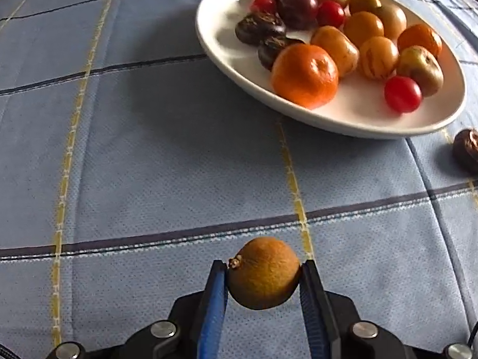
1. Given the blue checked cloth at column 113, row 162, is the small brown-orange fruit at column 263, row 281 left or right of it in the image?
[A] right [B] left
[A] right
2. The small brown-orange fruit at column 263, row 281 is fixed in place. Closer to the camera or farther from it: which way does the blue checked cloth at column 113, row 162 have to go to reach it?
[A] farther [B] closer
[B] closer
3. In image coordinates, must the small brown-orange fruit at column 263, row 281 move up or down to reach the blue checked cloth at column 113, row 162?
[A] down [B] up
[B] up
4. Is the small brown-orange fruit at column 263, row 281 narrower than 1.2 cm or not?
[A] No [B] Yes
[A] No
